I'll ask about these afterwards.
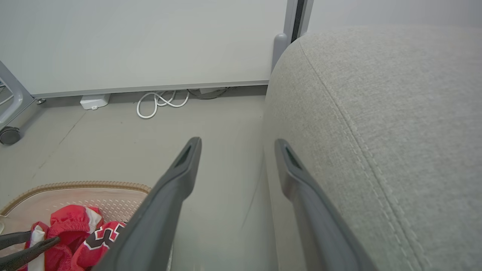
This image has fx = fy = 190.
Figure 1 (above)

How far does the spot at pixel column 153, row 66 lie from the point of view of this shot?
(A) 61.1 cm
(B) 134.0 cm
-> (A)
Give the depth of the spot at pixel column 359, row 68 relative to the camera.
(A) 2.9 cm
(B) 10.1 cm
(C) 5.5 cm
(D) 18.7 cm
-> (D)
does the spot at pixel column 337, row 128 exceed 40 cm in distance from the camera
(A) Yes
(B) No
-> (B)
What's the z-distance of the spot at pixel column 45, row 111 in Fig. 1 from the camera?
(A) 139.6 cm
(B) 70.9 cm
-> (B)
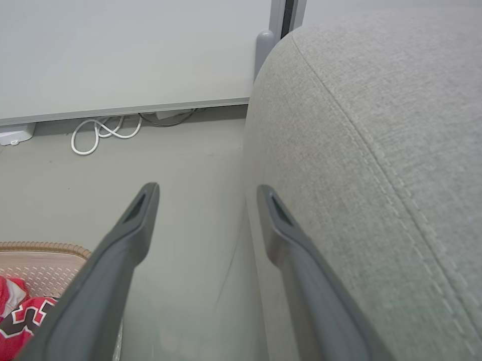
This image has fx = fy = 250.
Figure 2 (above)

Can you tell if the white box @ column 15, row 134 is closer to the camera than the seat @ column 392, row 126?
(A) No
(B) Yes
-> (A)
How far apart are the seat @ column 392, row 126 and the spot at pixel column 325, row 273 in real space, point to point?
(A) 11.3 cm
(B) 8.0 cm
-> (A)
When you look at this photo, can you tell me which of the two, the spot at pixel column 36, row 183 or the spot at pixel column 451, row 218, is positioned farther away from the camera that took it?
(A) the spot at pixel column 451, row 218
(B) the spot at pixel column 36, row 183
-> (B)
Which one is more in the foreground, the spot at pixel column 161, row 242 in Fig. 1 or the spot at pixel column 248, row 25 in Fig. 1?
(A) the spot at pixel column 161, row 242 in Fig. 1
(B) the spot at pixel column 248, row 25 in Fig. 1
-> (A)
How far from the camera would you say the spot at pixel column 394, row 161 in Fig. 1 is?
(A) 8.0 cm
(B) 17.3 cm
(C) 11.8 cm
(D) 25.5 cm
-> (C)
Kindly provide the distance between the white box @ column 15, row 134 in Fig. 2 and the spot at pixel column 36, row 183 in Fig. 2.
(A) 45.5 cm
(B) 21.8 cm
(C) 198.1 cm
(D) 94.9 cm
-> (B)
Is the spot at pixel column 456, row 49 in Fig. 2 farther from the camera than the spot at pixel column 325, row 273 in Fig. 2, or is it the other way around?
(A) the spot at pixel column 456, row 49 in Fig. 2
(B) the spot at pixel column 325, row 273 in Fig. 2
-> (A)
